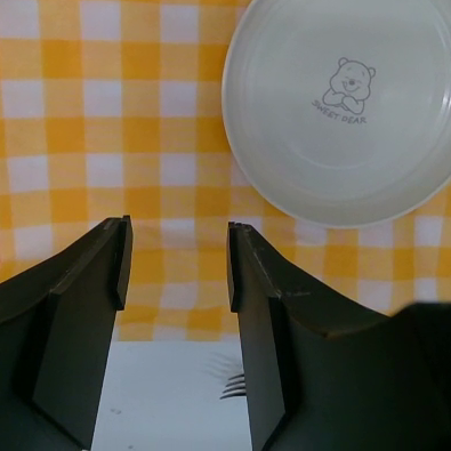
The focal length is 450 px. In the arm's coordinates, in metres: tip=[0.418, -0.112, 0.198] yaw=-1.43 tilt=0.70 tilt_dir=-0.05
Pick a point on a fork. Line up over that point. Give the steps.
Fork: at (235, 383)
Spot straight below the gripper: (149, 155)
Error right in the picture ≈ 0.070 m
Error up in the picture ≈ -0.202 m
Picture right, in the arm's axes = (cos(yaw), sin(yaw)) = (cos(-1.43), sin(-1.43)) = (0.140, -0.990)
Picture up, in the arm's axes = (-sin(yaw), cos(yaw)) = (0.990, 0.140)
Move = error right × picture right + error up × picture up = 0.070 × (0.140, -0.990) + (-0.202) × (0.990, 0.140) = (-0.190, -0.098) m
New position = tip + move = (0.418, -0.112) + (-0.190, -0.098) = (0.228, -0.210) m
Distance to move = √((-0.190)² + (-0.098)²) = 0.214 m
Lined up to begin with (within 0.02 m)? 0.214 ≥ 0.02, so no
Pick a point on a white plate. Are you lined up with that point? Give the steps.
White plate: at (360, 67)
Spot straight below the gripper: (149, 155)
Error right in the picture ≈ 0.152 m
Error up in the picture ≈ 0.061 m
Picture right, in the arm's axes = (cos(yaw), sin(yaw)) = (cos(-1.43), sin(-1.43)) = (0.140, -0.990)
Picture up, in the arm's axes = (-sin(yaw), cos(yaw)) = (0.990, 0.140)
Move = error right × picture right + error up × picture up = 0.152 × (0.140, -0.990) + 0.061 × (0.990, 0.140) = (0.082, -0.142) m
New position = tip + move = (0.418, -0.112) + (0.082, -0.142) = (0.500, -0.254) m
Distance to move = √(0.082² + (-0.142)²) = 0.164 m
Lined up (within 0.02 m)? 0.164 ≥ 0.02, so no
